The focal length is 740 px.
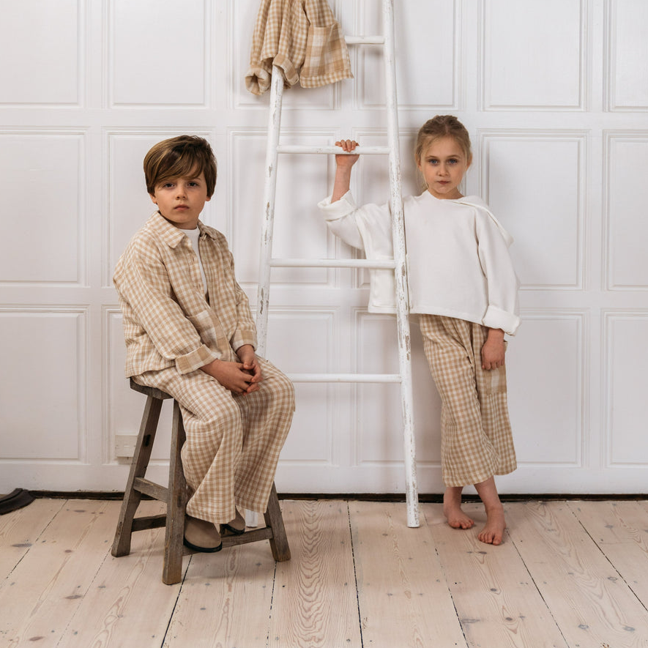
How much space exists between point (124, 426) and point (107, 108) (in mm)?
1051

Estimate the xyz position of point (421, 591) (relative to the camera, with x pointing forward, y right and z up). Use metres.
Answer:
(1.81, 0.24, -0.65)

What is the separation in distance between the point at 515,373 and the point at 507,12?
1183 mm

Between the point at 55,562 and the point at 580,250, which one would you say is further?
the point at 580,250

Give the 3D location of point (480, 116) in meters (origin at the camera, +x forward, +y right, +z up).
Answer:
(2.41, 0.51, 0.68)

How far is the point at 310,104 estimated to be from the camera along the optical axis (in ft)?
7.84

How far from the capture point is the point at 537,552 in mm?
2064

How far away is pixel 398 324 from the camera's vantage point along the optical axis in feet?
7.41

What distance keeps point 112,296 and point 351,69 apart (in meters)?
1.08

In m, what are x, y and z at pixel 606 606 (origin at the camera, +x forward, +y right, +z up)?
(1.75, 0.66, -0.66)

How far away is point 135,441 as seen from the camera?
2.42 metres

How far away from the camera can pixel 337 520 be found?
229 cm

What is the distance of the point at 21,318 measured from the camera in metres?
2.43

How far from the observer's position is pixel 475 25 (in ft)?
7.82

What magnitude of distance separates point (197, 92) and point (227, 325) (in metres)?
0.87

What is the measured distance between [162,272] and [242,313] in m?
0.26

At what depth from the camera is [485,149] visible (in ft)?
7.94

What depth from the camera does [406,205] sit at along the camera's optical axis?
7.66 feet

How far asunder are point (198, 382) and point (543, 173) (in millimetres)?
1370
